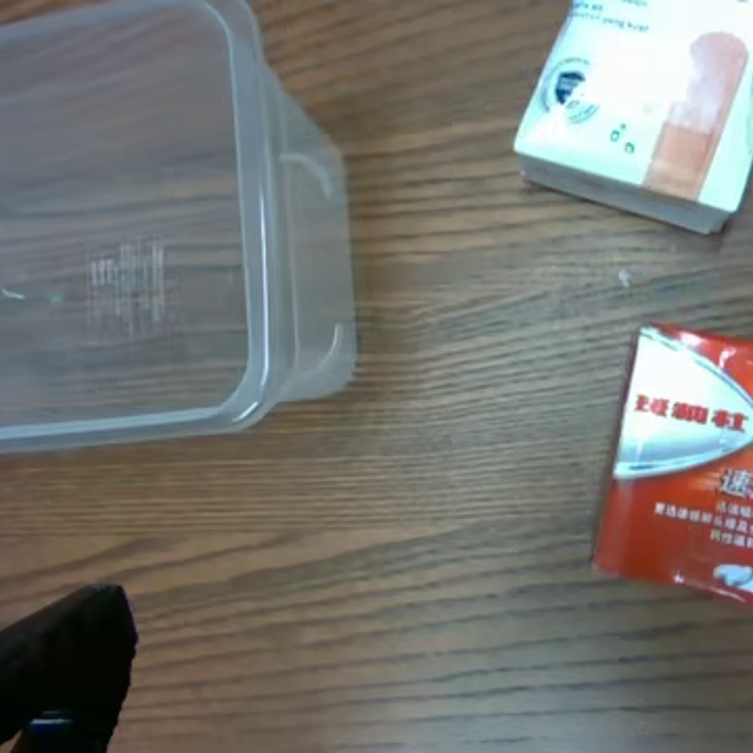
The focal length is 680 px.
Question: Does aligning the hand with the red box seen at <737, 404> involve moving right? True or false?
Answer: true

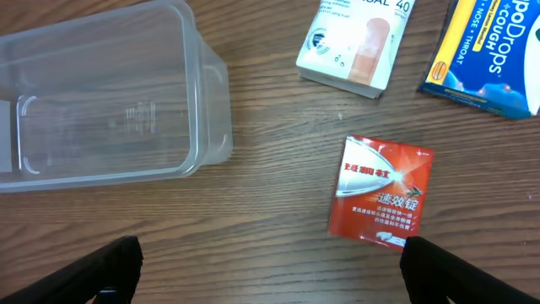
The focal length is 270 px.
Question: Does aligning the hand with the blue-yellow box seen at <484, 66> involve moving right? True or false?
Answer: true

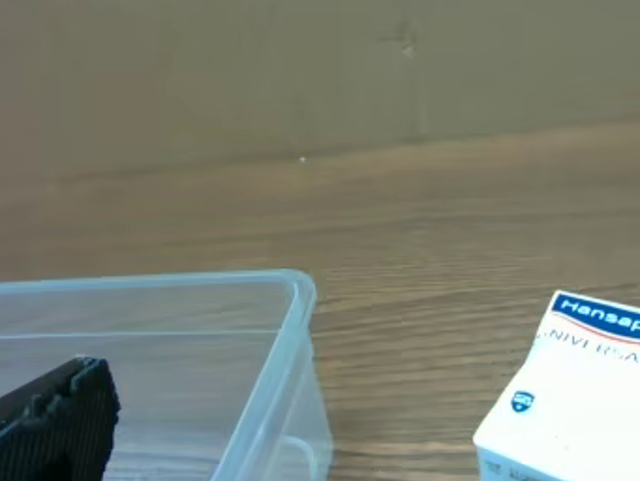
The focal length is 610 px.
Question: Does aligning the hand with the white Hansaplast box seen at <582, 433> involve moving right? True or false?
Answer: true

